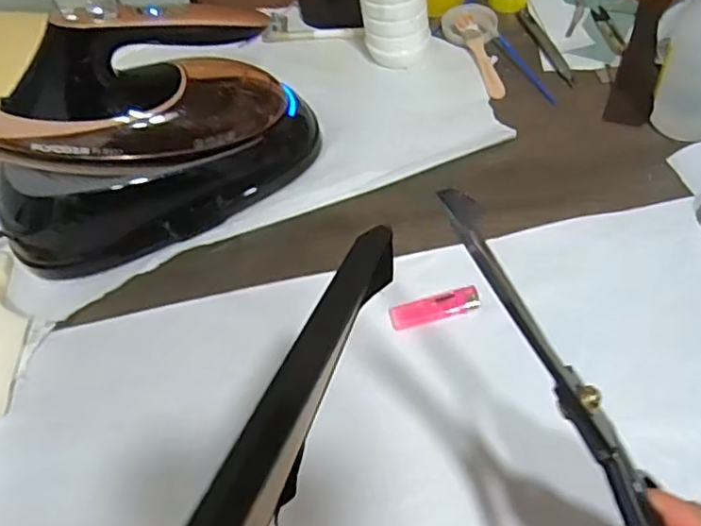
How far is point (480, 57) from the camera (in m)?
0.715
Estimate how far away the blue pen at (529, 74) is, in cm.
71.5
